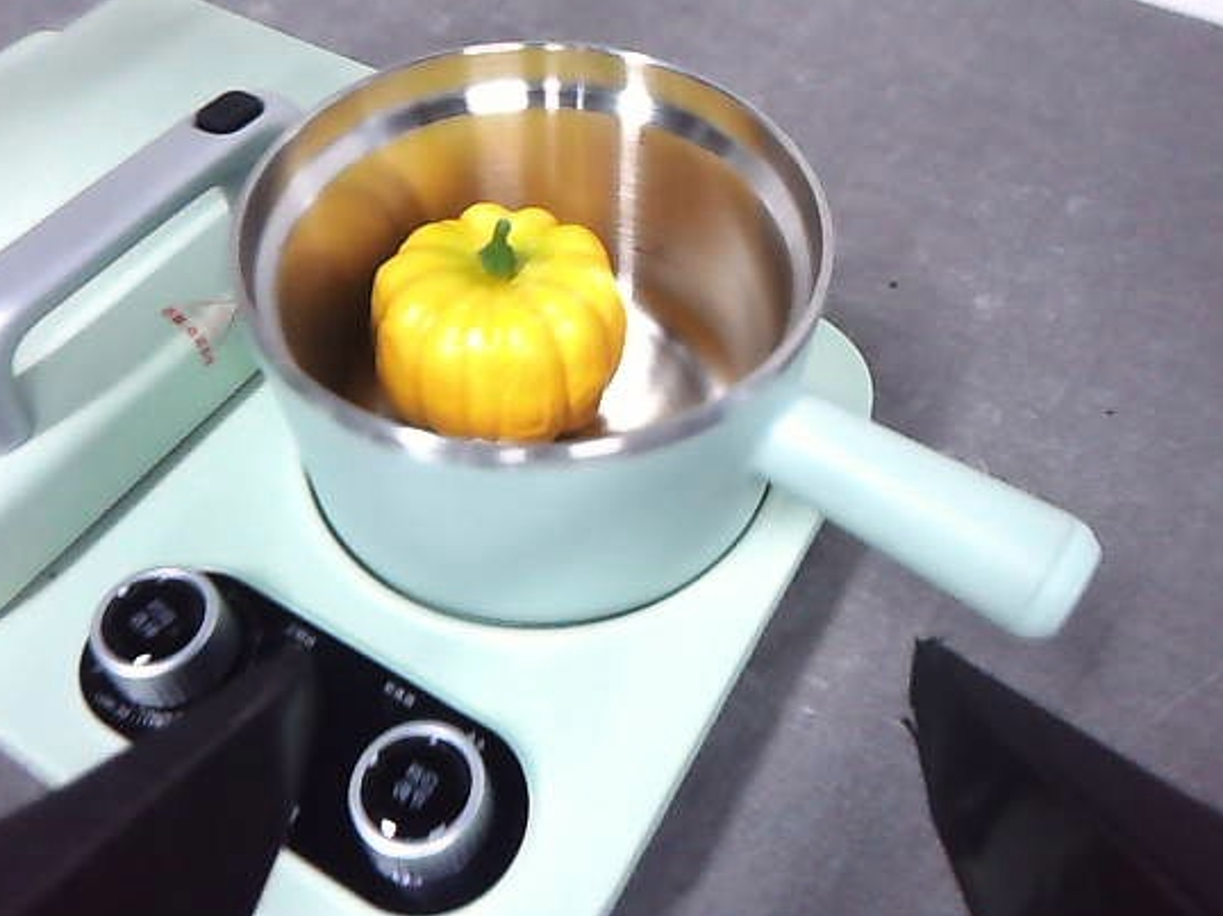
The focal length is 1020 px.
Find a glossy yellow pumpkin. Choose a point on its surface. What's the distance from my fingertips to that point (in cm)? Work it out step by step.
Where the fingertips would meet: at (617, 679), depth ≈ 12.3 cm
Glossy yellow pumpkin: at (496, 312), depth ≈ 29.9 cm
Ahead = object depth − fingertip depth = 29.9 − 12.3 = 17.6 cm
Right of the fingertips ≈ -3.4 cm
Down from the fingertips ≈ -6.5 cm
Total distance = √(ahead² + right² + down²) = √(17.6² + (-3.4)² + (-6.5)²) = 19.1 cm
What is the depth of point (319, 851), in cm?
25.4
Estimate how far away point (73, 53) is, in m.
0.402
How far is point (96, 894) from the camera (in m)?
0.080
